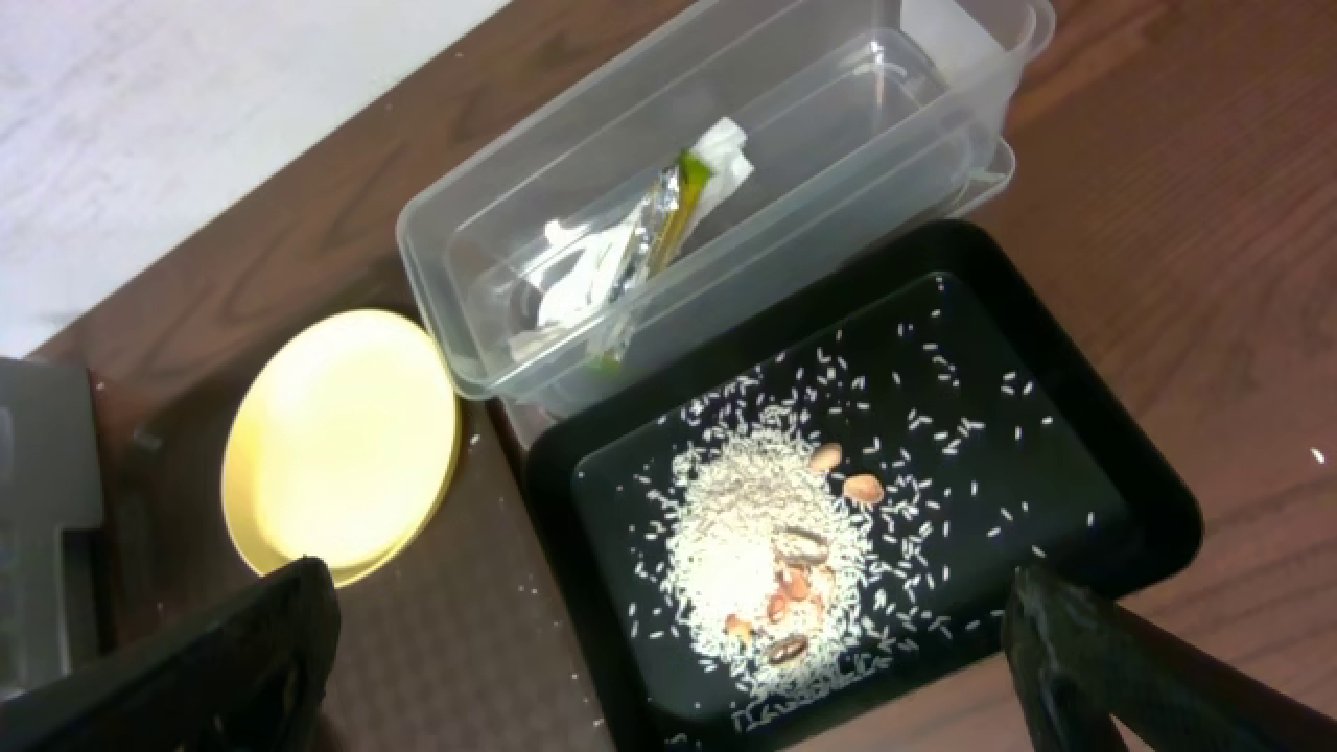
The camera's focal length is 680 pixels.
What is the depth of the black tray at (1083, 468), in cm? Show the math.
Real span ≈ 28.0 cm
Opposite edges: (573, 612), (1098, 378)
Apparent span = √((1098 − 573)² + (612 − 378)²) = 575 px
Distance from the camera = focal length × real span / apparent span = 680 × 28.0 / 575 = 33.1 cm
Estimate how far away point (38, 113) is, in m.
0.464
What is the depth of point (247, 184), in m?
0.572
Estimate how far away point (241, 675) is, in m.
0.076
